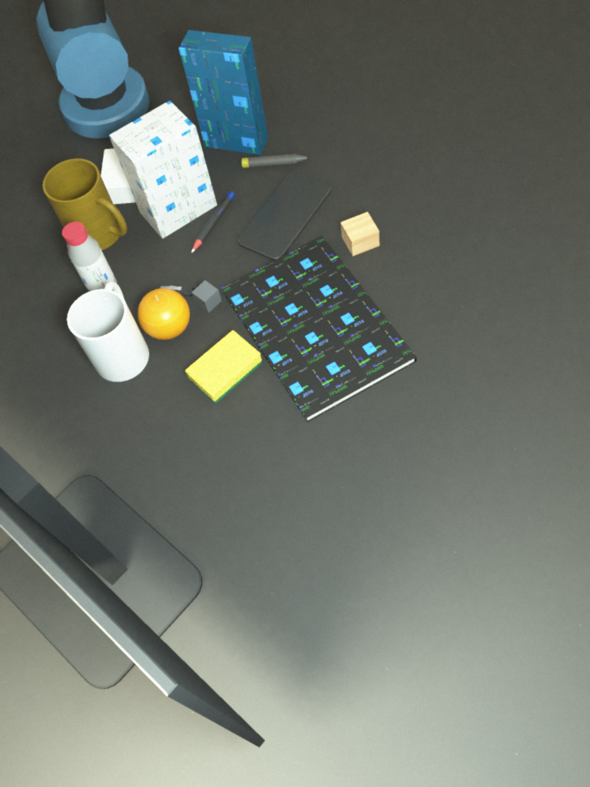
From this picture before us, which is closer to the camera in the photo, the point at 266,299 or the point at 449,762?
the point at 449,762

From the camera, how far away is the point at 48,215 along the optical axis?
120.3 centimetres

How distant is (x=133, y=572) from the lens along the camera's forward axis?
911 millimetres

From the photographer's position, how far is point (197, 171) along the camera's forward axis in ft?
3.621

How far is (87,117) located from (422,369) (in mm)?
681

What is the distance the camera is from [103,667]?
0.862 metres

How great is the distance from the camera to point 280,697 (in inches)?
33.03

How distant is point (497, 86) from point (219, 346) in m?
0.631

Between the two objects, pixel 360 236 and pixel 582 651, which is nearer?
pixel 582 651

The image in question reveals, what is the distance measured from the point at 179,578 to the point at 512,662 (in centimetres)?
37.7

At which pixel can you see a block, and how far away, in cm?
(207, 296), 106.8 cm

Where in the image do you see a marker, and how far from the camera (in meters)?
[213,220], 1.151 meters

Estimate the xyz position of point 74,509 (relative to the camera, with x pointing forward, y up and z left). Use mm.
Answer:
(956, -141, 268)

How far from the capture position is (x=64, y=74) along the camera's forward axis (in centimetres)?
115.8

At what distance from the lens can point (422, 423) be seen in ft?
3.197

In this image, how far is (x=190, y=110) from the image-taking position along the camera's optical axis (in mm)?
1282

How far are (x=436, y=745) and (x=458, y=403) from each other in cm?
39.6

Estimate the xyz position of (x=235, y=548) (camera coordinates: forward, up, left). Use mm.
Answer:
(922, -182, 70)

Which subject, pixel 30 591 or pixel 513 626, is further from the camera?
pixel 30 591
